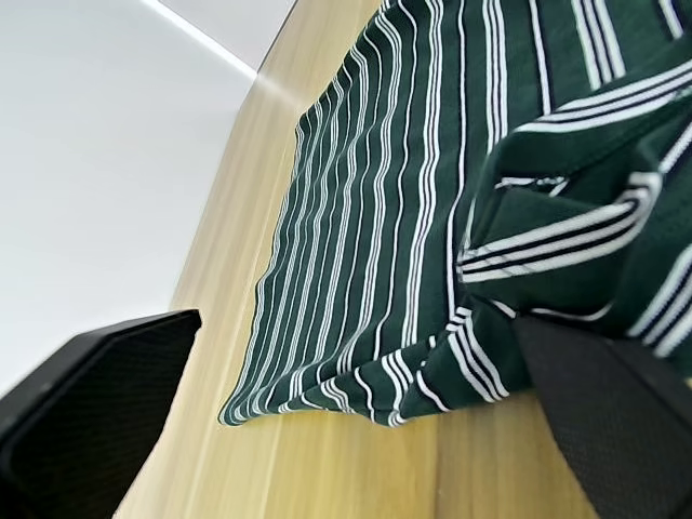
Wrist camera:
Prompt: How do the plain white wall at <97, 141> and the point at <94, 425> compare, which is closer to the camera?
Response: The point at <94, 425> is nearer the lens.

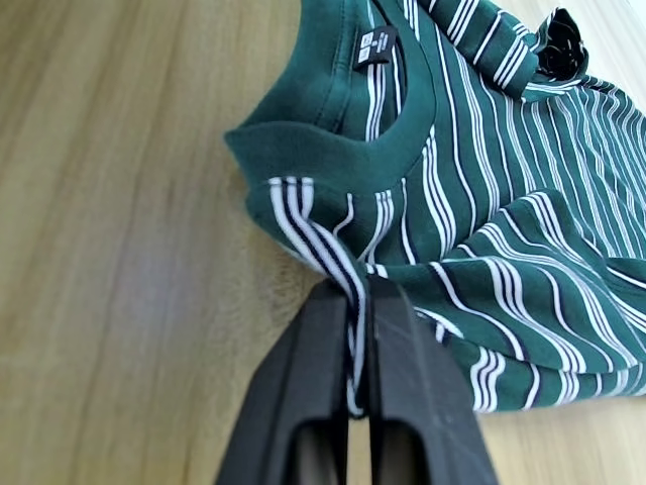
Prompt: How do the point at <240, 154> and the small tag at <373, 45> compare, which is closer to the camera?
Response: The point at <240, 154> is nearer the lens.

